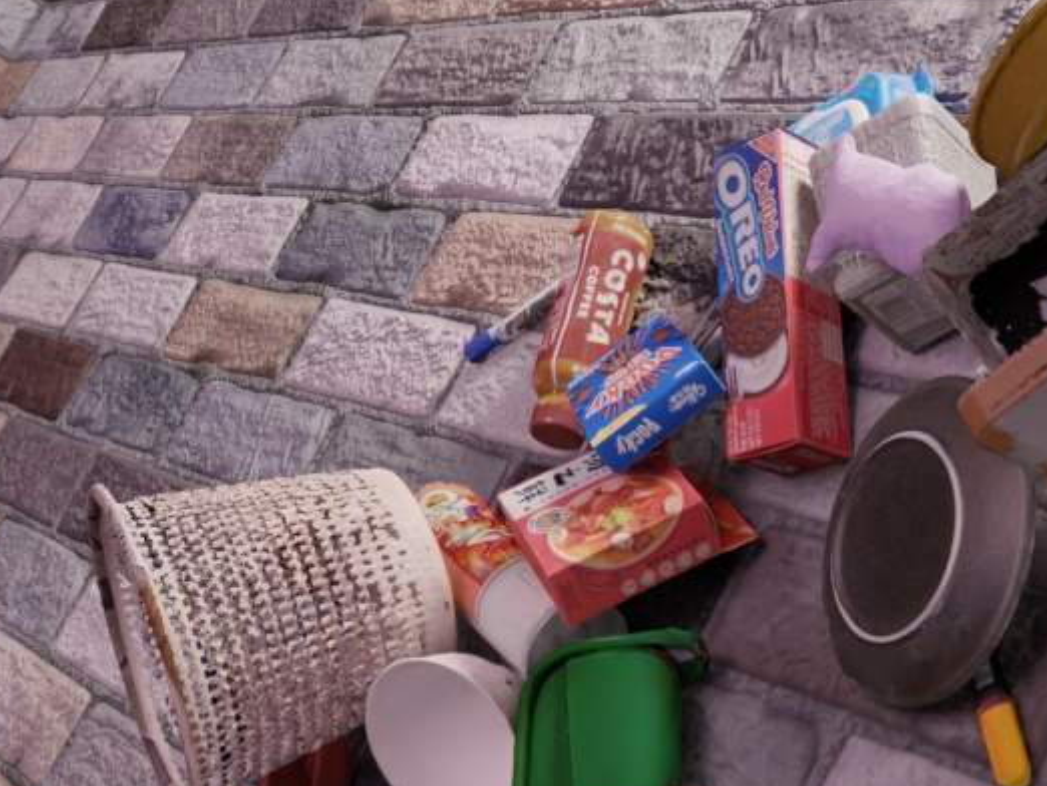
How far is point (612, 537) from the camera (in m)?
1.097
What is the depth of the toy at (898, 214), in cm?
101.9
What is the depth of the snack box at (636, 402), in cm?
115.5
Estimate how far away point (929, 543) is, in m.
0.955
